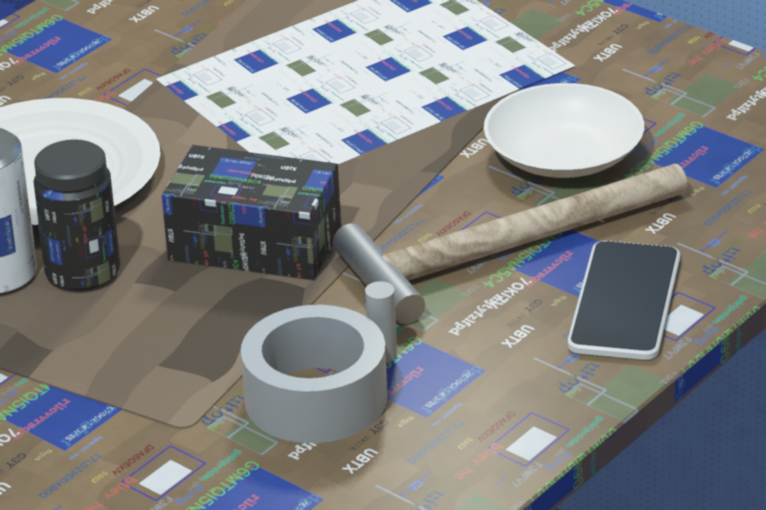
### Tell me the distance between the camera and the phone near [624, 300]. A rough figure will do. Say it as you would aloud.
Two hundred thirty-seven centimetres.

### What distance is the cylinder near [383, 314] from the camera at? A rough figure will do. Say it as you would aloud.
Two hundred thirty centimetres.

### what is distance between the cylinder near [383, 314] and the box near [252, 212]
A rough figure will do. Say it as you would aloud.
Sixteen centimetres.

